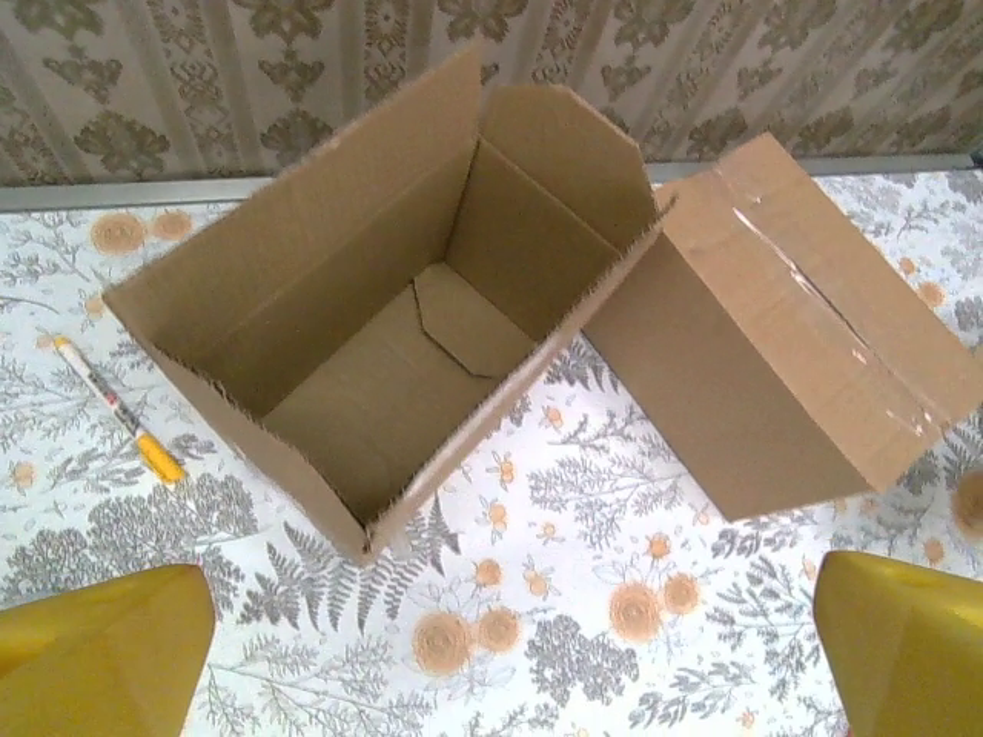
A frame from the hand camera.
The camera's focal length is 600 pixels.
forward gripper travel left to the rectangular taped cardboard box seen at (354, 326) = 363 mm
end effector lateral offset to the rectangular taped cardboard box seen at (354, 326) = Left 114 mm
